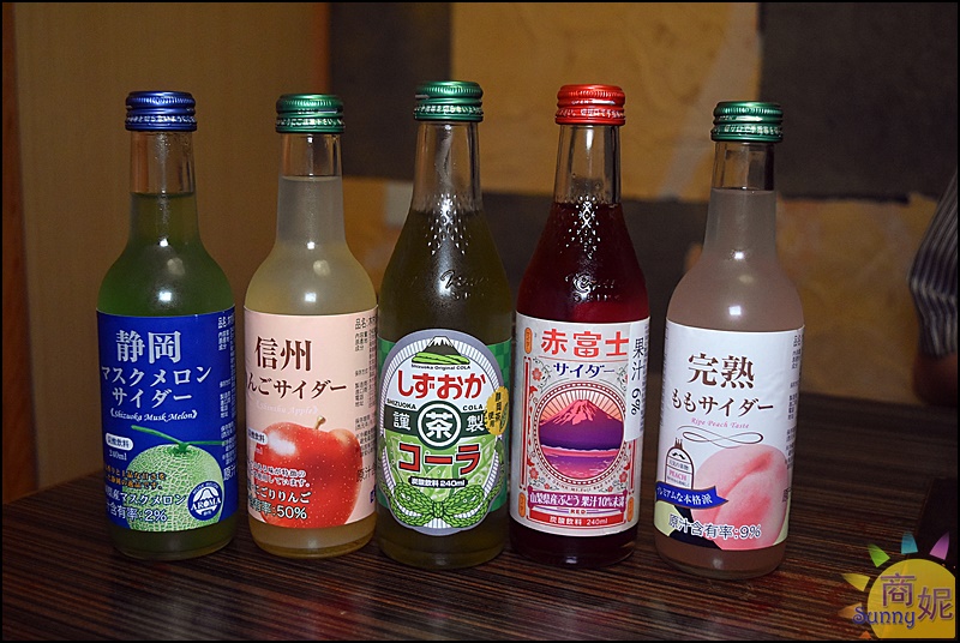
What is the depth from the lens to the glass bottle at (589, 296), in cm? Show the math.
Edge pixels: (595, 83), (571, 566)
True size across the view ≈ 20.7 cm
Apparent size = sqrt((595 - 571)^2 + (566 - 83)^2) = 484 px
Focal length ≈ 1120 px
Depth = focal length * true size / apparent size = 1120 * 20.7 / 484 = 47.9 cm
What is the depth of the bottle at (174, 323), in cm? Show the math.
Edge pixels: (156, 89), (174, 559)
True size across the view ≈ 20.0 cm
Apparent size = sqrt((174 - 156)^2 + (559 - 89)^2) = 470 px
Depth = focal length * true size / apparent size = 1120 * 20.0 / 470 = 47.7 cm
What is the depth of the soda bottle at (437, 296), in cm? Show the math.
Edge pixels: (449, 81), (443, 568)
True size across the view ≈ 20.6 cm
Apparent size = sqrt((449 - 443)^2 + (568 - 81)^2) = 487 px
Depth = focal length * true size / apparent size = 1120 * 20.6 / 487 = 47.4 cm
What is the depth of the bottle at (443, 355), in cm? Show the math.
Edge pixels: (449, 79), (443, 571)
True size across the view ≈ 20.8 cm
Apparent size = sqrt((449 - 443)^2 + (571 - 79)^2) = 492 px
Depth = focal length * true size / apparent size = 1120 * 20.8 / 492 = 47.3 cm
